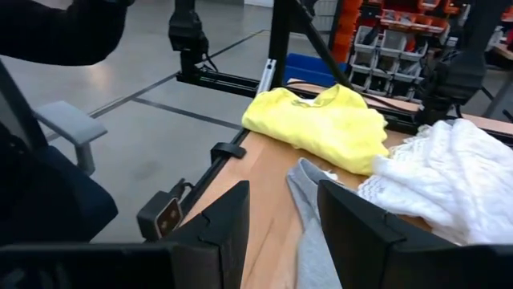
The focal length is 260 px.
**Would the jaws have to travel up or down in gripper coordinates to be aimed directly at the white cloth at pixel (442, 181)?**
down

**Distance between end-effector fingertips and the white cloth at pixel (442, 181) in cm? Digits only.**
33.2

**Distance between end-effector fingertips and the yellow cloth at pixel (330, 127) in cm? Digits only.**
39.1

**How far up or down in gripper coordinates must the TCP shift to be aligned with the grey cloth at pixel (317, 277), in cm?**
down by 17.5

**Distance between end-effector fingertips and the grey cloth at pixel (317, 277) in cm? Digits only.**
21.5

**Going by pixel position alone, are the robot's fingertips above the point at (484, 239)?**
yes

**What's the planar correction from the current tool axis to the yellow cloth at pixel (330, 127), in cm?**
right by 12.3 and down by 8.1

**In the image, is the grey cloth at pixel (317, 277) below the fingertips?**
yes

